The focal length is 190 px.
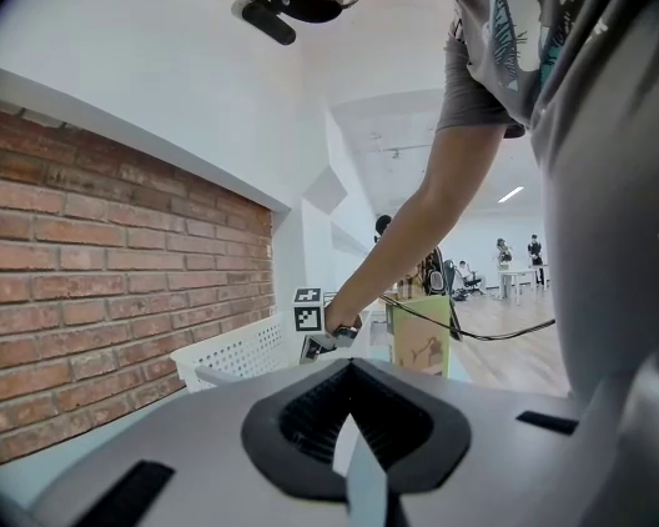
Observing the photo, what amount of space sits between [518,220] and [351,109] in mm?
5198

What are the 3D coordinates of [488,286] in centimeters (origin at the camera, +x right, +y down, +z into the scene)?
(396.2, 55.0, 375.9)

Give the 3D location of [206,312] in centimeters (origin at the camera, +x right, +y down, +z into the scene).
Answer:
(-43.5, 16.8, 60.1)

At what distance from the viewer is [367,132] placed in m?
2.412

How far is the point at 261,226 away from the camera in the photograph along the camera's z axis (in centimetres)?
93.8

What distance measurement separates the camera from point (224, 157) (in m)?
0.547

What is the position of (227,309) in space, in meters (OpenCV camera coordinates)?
(-0.401, 0.174, 0.694)

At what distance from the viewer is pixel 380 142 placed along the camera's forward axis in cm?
260.7

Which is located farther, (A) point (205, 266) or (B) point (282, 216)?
(B) point (282, 216)

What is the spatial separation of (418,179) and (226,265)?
4.024 m

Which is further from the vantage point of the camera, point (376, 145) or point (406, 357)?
point (376, 145)

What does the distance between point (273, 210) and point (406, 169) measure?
3.248 meters

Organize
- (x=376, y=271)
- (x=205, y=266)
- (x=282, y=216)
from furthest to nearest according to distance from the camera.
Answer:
(x=282, y=216), (x=205, y=266), (x=376, y=271)

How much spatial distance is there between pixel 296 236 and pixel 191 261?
0.510 m

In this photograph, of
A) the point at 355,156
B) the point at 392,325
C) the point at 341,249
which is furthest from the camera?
the point at 355,156

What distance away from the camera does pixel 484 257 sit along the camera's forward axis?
148.46 inches

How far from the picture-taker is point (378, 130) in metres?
2.343

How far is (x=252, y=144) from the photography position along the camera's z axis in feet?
2.218

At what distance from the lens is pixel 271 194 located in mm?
804

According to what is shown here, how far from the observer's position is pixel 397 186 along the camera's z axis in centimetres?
389.1

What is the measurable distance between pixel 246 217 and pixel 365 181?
11.366ft

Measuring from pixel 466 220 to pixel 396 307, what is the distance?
4.930 m
